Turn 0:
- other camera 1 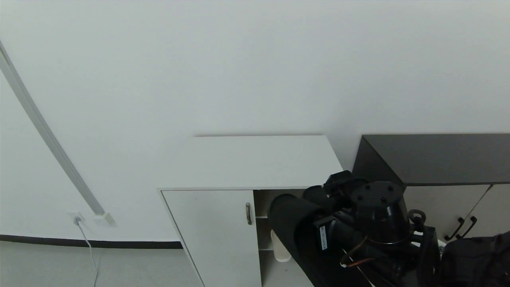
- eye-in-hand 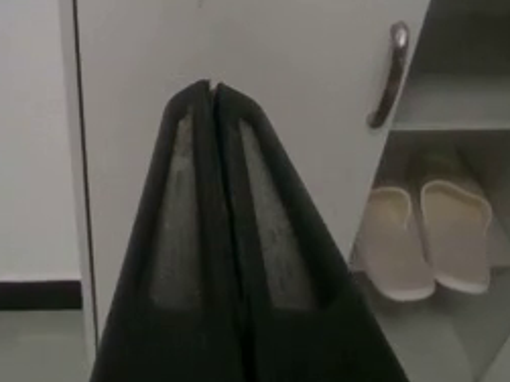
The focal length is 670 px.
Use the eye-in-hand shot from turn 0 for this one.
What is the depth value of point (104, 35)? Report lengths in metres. 0.446 m.
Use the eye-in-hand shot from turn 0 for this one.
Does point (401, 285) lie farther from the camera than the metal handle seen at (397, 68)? Yes.
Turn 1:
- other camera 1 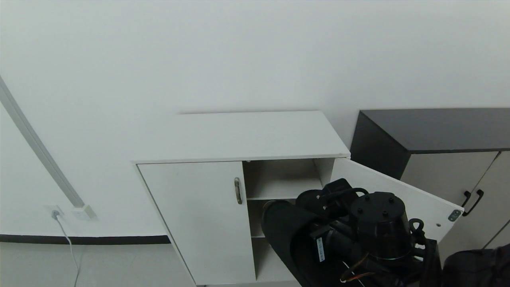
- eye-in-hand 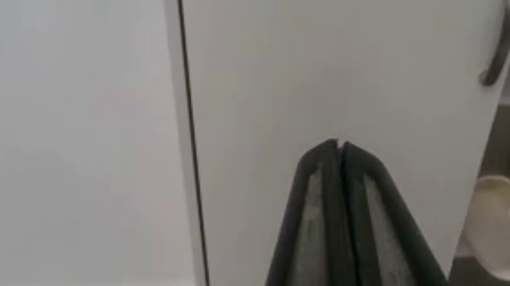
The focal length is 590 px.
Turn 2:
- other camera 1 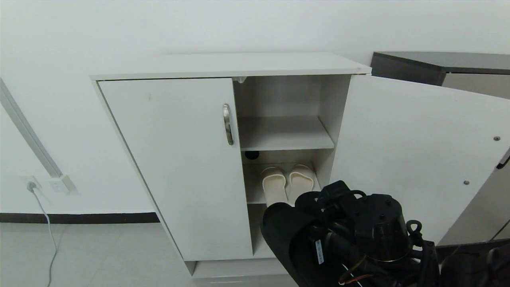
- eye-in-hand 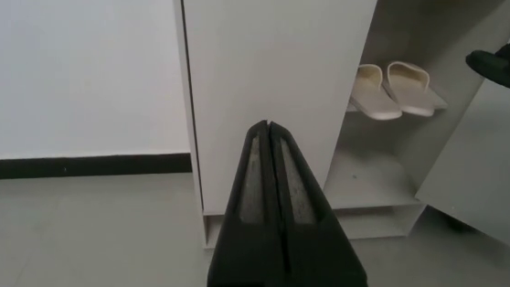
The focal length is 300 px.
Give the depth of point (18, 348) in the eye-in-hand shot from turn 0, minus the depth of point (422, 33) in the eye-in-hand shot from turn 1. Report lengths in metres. 0.620 m.
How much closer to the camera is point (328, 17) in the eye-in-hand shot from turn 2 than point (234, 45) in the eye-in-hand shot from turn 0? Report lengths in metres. 0.075 m.
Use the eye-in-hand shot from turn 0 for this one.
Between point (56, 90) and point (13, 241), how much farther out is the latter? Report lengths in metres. 0.182 m.
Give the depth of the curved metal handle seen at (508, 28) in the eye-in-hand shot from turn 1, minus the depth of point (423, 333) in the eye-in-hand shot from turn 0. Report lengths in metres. -0.603 m.
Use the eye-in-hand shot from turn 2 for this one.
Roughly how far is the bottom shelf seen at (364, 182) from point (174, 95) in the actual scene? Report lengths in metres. 0.525 m.
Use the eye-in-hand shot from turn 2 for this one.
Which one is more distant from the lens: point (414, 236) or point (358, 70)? Point (414, 236).
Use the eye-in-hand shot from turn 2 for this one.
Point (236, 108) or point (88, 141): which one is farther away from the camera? Point (88, 141).
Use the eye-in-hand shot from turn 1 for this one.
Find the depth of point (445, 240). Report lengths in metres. 0.573 m.
